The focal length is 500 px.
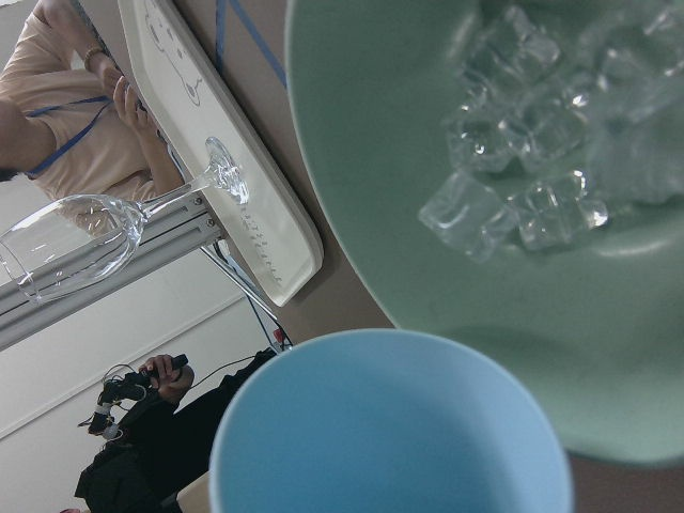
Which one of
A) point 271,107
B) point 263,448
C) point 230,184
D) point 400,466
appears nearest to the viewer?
point 263,448

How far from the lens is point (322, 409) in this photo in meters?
0.160

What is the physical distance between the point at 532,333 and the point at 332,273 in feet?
0.895

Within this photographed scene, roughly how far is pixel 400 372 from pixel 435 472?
0.035 meters

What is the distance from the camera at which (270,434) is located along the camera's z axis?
14.8 centimetres

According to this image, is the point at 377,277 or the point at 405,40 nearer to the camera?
the point at 405,40

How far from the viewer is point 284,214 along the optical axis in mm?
424

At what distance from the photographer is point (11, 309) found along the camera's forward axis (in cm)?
57.6

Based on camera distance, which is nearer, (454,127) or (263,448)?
(263,448)

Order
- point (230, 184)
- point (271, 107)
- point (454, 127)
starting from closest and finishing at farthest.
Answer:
point (454, 127)
point (271, 107)
point (230, 184)

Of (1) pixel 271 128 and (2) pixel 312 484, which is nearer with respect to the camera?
(2) pixel 312 484

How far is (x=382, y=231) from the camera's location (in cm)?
20.2

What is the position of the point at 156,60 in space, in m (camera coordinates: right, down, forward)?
(-0.211, -0.226, 0.564)

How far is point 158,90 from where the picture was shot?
0.622 meters

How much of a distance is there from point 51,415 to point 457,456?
253.4 centimetres

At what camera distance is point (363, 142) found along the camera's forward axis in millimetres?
194

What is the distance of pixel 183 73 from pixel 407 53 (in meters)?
0.374

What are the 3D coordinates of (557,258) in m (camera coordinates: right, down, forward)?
(0.080, 0.000, 0.185)

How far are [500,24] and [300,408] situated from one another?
0.138m

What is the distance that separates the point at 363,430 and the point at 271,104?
0.279 meters

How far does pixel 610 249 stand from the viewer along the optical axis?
17.3 cm

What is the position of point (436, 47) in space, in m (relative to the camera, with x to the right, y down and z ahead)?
(0.033, -0.074, 0.174)

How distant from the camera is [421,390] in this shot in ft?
0.527
